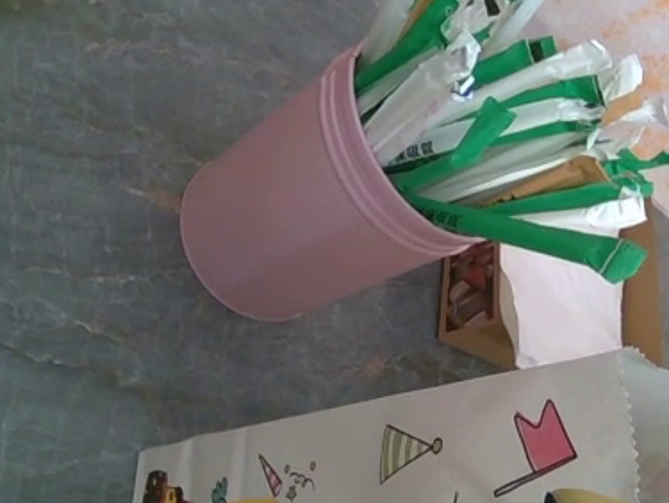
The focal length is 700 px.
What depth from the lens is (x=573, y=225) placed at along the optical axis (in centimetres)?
29.6

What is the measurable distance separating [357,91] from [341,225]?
0.194 feet

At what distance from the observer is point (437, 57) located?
237mm

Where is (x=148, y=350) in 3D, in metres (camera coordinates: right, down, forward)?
(-0.094, 0.051, 0.369)

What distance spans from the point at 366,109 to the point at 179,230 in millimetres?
157

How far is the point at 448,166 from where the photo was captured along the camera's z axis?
25.0 cm

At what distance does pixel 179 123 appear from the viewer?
1.382ft

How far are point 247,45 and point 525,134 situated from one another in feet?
0.782

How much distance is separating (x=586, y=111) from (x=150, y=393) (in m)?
0.248

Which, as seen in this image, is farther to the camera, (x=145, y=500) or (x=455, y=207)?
(x=145, y=500)

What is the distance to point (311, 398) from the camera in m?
0.419

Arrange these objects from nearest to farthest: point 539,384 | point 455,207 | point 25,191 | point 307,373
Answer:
point 539,384, point 455,207, point 25,191, point 307,373

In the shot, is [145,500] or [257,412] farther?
[257,412]

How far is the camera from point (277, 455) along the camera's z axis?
0.251 meters

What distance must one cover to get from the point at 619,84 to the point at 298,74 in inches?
10.01

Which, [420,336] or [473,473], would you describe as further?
[420,336]

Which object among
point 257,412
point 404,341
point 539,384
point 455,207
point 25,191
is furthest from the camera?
point 404,341

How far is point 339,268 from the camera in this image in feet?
1.120

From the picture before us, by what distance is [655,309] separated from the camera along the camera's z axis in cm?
59.6

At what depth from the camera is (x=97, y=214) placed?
375 millimetres

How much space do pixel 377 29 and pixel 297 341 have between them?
208 millimetres

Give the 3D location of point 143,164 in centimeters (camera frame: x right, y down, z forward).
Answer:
(-10.4, -4.8, 40.0)

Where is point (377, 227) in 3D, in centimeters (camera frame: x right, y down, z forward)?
(1.9, -1.0, 30.3)
